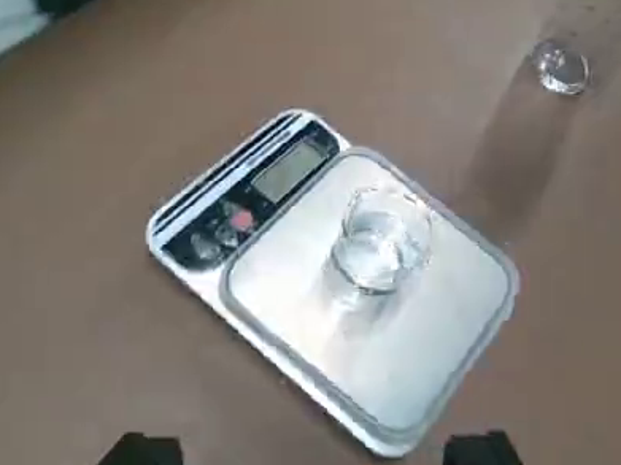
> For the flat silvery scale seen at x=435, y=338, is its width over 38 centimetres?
no
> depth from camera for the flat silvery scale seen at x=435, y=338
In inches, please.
about 14.5 inches
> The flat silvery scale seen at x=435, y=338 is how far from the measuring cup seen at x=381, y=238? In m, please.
about 0.070 metres
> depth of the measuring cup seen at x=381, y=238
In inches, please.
about 15.1 inches
